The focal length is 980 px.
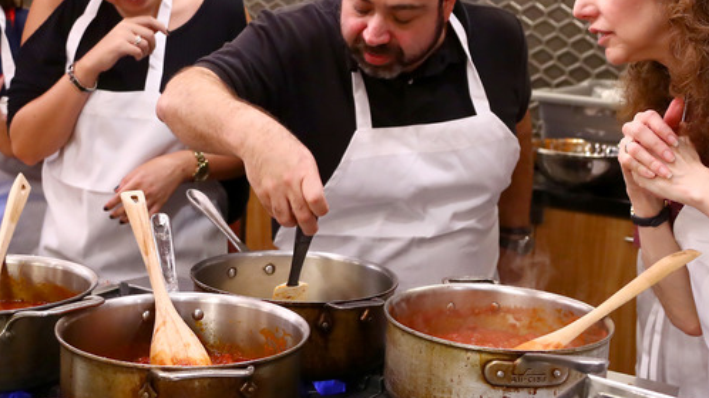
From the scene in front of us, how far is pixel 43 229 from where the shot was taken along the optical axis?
8.92 feet

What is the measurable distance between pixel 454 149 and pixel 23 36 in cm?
125

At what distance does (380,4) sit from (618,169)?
1.51 metres

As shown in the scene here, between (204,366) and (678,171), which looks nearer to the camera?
(204,366)

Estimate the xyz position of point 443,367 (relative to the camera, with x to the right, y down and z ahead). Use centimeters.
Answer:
(12, 23, 136)

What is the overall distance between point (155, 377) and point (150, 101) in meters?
1.38

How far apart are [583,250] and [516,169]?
35.6 inches

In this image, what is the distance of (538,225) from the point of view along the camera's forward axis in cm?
338

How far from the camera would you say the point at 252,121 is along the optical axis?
70.4 inches

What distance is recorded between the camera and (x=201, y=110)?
1.91 m

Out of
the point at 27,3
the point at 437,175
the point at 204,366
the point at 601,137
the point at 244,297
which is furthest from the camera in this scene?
the point at 27,3

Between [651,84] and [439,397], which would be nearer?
[439,397]

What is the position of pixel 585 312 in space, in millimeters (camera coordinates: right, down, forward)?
(375, 183, 1593)

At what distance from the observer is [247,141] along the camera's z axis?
5.76ft

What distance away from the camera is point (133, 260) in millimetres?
2591

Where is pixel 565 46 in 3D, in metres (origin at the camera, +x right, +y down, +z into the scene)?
(0.84, -0.61, 3.87)

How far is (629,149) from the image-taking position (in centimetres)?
161

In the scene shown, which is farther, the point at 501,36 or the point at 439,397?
the point at 501,36

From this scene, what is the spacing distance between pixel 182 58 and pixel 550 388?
149cm

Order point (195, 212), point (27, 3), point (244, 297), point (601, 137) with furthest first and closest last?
point (27, 3), point (601, 137), point (195, 212), point (244, 297)

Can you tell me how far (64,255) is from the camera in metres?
2.60

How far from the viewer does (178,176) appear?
2.45 m

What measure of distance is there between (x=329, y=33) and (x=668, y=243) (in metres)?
0.87
